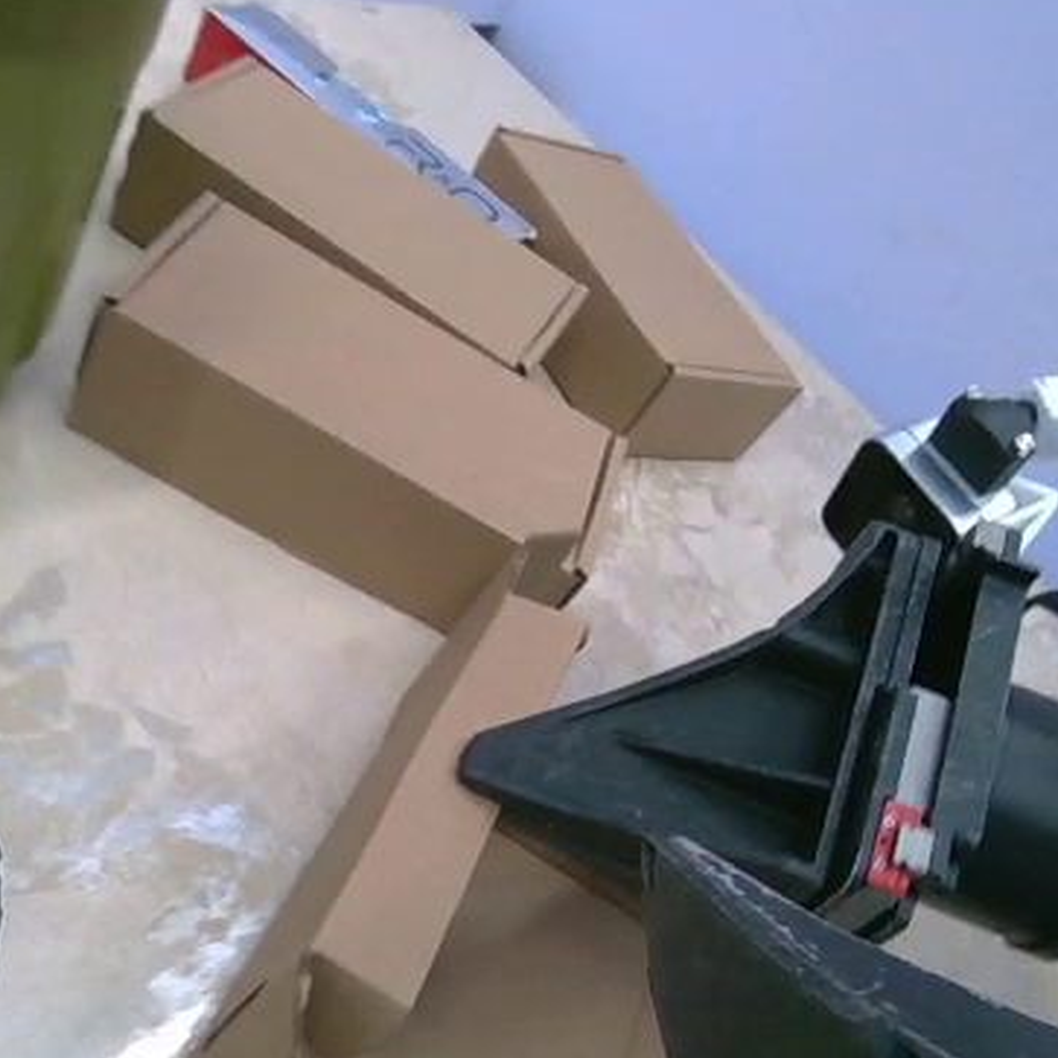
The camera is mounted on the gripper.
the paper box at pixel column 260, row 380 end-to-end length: 174 millimeters
